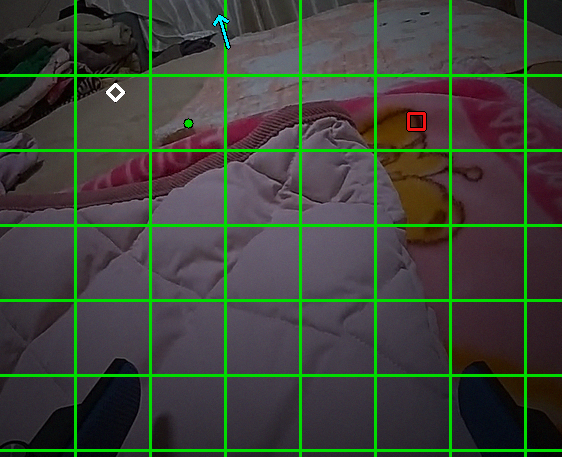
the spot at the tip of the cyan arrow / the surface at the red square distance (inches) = 90.4
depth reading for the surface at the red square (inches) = 16.8
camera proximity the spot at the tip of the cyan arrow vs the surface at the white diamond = surface at the white diamond
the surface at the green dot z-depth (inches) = 28.3
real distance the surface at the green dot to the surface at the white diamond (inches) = 32.2
